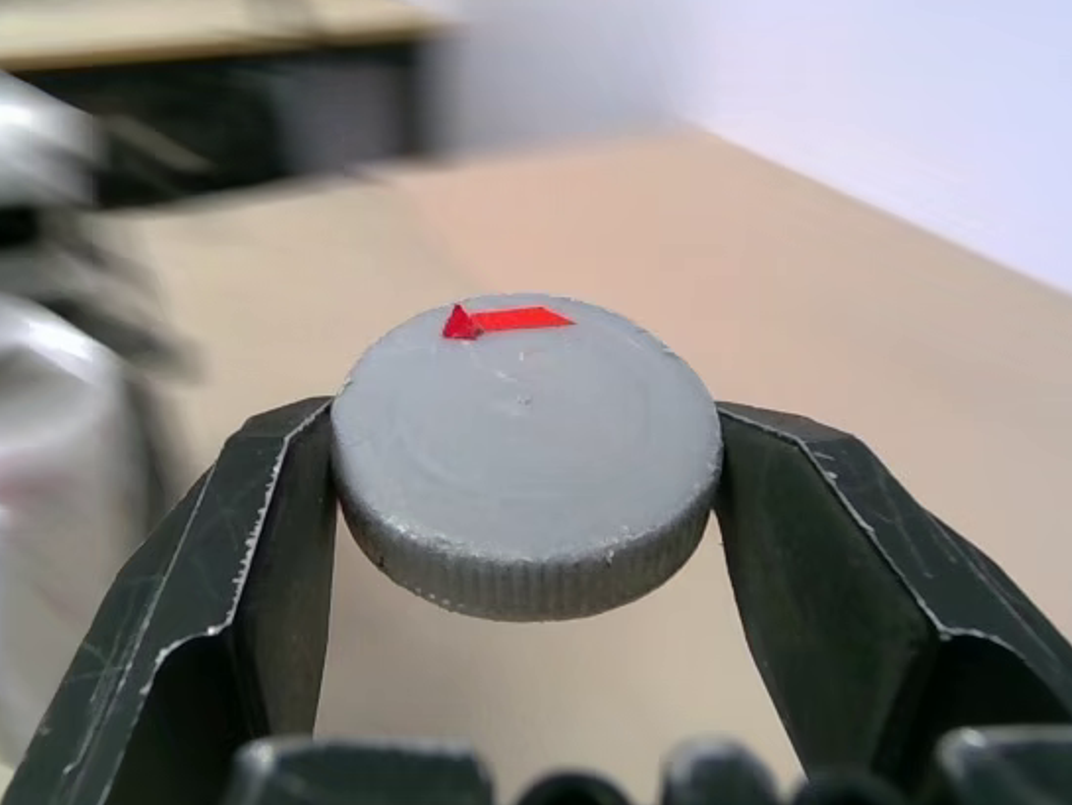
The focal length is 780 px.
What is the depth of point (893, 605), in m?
0.061
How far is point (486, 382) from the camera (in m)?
0.098
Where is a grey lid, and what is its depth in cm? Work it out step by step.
Pixel: (530, 471)
Edge pixels: (335, 457), (720, 457)
Apparent size = 720 − 335 = 385 px
Physical size ≈ 4.4 cm
Depth = focal length × physical size / apparent size = 780 × 4.4 / 385 = 8.9 cm
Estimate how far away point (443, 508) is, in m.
0.082
